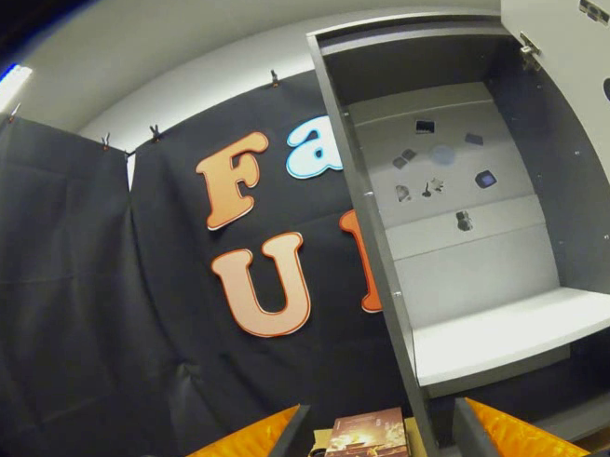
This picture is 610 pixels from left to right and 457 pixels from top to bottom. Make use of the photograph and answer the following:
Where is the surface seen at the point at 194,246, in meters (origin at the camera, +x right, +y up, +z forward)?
(-0.373, -0.053, 0.944)

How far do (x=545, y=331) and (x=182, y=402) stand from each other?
0.963m

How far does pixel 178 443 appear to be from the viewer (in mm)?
599

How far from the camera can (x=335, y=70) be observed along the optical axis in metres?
0.483

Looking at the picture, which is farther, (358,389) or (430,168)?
(358,389)

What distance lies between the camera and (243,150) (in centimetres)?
96.6

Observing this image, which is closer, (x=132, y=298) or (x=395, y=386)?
(x=395, y=386)

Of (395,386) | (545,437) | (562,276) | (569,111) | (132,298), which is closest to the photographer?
(545,437)

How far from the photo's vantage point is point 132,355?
705 mm

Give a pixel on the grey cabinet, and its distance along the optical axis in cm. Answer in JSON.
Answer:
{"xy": [436, 306], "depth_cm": 53.4}

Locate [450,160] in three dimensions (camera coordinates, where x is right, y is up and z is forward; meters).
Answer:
(0.305, 0.180, 0.579)

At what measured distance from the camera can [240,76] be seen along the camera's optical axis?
1418mm

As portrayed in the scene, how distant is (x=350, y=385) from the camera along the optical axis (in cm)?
70.6

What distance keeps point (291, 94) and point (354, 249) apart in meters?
0.690

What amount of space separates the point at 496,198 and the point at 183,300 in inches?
37.36

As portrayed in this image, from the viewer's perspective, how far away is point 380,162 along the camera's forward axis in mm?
633

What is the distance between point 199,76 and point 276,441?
210.2 centimetres

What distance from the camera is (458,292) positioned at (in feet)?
1.712
